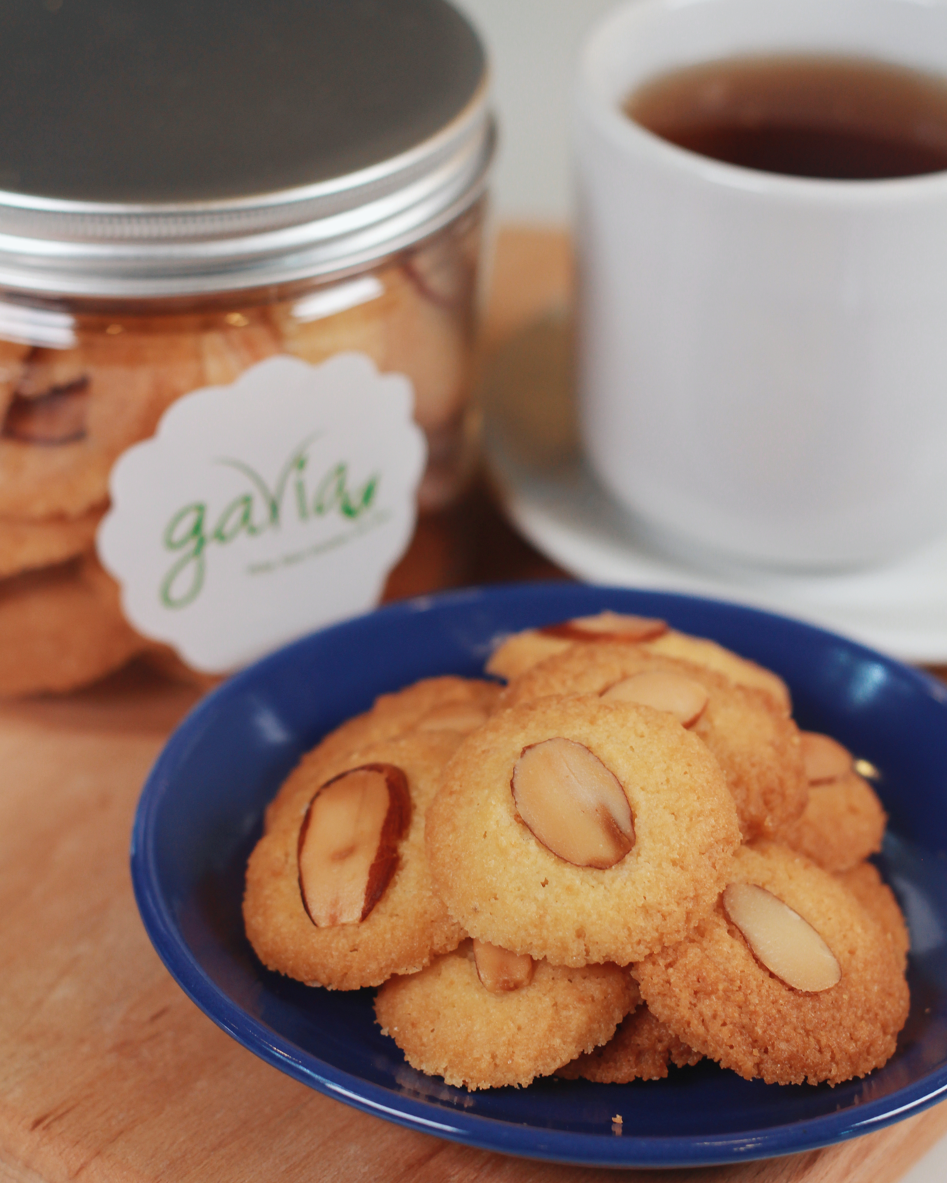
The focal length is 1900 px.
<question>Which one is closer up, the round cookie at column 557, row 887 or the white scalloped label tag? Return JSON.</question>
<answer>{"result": "round cookie"}</answer>
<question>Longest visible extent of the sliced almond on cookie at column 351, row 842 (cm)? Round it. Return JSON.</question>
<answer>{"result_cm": 2}</answer>
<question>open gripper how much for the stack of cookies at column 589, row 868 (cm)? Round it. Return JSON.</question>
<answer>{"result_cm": 8}</answer>
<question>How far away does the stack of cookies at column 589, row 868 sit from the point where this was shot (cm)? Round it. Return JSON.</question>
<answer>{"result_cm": 23}</answer>
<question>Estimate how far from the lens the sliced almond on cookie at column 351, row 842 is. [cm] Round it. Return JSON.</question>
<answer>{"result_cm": 24}</answer>
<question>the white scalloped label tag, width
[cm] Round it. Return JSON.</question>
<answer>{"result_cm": 4}</answer>
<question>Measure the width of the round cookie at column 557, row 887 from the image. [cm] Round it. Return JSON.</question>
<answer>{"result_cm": 4}</answer>
